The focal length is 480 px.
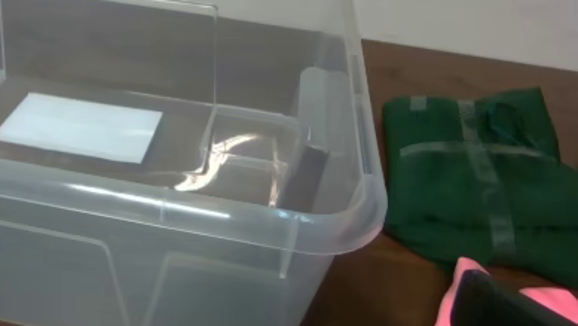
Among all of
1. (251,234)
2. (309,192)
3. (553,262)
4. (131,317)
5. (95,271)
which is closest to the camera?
(251,234)

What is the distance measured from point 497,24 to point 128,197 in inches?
22.16

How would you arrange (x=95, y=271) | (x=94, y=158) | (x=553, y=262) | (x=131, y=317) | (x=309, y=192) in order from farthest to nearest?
1. (x=94, y=158)
2. (x=553, y=262)
3. (x=309, y=192)
4. (x=131, y=317)
5. (x=95, y=271)

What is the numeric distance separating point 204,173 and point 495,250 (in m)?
0.202

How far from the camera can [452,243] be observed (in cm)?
33.1

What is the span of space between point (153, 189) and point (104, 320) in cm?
10.9

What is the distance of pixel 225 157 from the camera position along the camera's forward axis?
38.8 centimetres

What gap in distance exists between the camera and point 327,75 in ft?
0.984

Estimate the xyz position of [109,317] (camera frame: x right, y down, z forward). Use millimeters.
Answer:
(-87, 75, 228)

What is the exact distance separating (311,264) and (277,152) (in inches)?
9.10

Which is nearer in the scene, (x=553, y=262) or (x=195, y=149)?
(x=553, y=262)

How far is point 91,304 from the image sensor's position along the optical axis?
8.66 inches

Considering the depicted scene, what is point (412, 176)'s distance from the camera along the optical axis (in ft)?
1.186

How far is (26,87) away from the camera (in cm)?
41.8

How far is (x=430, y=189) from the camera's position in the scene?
1.140 ft

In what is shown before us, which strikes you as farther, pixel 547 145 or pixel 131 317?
pixel 547 145

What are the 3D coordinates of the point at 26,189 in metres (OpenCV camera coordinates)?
(-0.090, 0.010, 0.154)

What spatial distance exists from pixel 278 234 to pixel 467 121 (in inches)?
11.69

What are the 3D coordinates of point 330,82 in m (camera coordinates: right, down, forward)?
(0.023, -0.047, 0.287)

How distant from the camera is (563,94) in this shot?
1.892 ft

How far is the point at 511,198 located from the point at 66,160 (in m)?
0.316

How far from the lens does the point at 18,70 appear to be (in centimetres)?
42.7
